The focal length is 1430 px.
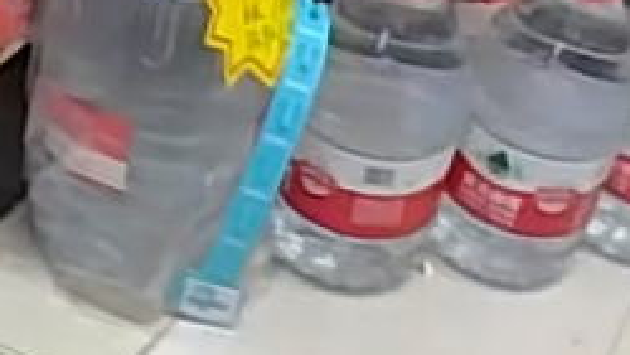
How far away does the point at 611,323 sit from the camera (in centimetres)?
150.3

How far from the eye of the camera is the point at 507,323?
1.482 meters

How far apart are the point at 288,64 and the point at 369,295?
296mm

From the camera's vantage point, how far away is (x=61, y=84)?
4.220ft

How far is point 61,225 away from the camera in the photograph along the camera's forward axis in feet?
4.563

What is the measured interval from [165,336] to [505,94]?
0.409 m

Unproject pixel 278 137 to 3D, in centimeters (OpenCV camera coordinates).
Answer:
(-3.3, -3.7, 130.6)

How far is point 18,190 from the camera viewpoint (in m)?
1.447

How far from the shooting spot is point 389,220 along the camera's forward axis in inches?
55.72

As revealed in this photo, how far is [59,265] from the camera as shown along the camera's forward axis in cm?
141.3

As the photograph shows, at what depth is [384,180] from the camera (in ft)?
4.555

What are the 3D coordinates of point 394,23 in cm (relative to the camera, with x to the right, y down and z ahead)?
(7.3, -14.2, 132.3)

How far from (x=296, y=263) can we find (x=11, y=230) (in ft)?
0.966

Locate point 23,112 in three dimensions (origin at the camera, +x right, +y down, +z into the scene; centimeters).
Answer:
(-27.9, -6.2, 135.9)

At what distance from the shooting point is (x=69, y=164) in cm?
133.1
